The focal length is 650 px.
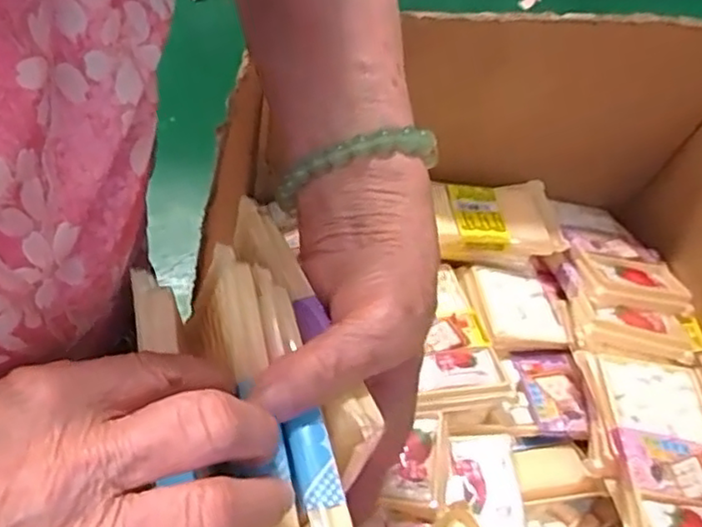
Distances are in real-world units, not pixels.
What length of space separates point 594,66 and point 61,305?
47.5cm

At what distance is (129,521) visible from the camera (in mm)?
148

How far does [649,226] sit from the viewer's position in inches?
22.77

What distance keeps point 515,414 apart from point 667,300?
0.144 m

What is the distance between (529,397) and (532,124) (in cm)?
23.2

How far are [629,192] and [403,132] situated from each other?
0.354 metres

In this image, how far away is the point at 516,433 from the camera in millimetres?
459

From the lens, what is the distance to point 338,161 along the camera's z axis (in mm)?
294

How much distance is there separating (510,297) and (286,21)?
0.313 metres

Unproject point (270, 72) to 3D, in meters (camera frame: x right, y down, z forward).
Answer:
(-0.040, -0.086, 0.309)

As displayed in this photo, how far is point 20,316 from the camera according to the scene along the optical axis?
0.194 metres

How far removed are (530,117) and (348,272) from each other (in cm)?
36.5

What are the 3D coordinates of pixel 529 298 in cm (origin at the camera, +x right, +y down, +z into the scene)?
(12.7, 3.1, 54.2)

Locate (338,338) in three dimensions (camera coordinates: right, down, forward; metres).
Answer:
(-0.006, 0.027, 0.227)

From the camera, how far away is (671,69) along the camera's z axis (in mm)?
545

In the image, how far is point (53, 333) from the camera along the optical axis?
20.9cm

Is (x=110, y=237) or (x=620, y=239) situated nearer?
(x=110, y=237)

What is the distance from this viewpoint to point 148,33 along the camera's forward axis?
0.718 ft

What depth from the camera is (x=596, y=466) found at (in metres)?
0.438
